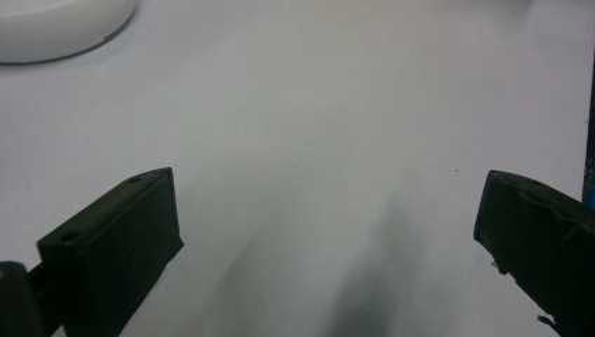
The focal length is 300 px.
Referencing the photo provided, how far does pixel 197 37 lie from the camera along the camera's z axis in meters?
0.20

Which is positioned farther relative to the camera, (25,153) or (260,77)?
(260,77)

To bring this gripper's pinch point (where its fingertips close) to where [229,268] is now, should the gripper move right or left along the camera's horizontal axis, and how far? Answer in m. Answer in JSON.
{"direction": "left", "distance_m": 0.036}

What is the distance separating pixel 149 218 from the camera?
0.249 ft

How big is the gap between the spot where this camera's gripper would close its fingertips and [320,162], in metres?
0.04

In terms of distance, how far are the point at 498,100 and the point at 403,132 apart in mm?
76

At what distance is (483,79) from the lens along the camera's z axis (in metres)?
0.20

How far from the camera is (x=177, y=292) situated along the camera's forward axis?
110 millimetres

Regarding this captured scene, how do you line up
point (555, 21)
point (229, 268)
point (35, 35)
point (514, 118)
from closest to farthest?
point (229, 268) → point (35, 35) → point (514, 118) → point (555, 21)

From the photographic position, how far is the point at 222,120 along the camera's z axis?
158mm

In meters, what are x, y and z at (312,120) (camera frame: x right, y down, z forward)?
(0.009, -0.026, 0.164)

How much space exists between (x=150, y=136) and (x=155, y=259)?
8.7 cm

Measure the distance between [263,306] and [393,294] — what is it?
0.165 ft

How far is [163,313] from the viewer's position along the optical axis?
106 mm

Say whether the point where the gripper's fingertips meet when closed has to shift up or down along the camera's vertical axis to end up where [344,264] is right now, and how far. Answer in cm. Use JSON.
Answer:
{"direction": "down", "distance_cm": 3.2}

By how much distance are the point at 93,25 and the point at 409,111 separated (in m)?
0.19

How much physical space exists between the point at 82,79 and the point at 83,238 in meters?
0.15

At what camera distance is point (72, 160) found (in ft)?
0.45

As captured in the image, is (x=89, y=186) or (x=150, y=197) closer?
(x=150, y=197)

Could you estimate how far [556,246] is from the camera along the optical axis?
0.206 ft

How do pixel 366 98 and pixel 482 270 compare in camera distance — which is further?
pixel 366 98

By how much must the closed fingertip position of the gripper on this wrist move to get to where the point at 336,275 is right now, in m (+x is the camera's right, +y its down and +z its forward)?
(0.005, 0.036, 0.007)

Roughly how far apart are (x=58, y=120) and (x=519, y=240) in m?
0.19

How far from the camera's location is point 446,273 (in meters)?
0.12

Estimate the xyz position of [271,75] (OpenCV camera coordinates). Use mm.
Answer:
(-15, -55, 181)

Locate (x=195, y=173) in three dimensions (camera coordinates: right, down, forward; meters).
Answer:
(-0.046, 0.002, 0.139)

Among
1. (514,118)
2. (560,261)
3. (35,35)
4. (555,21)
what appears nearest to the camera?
(560,261)
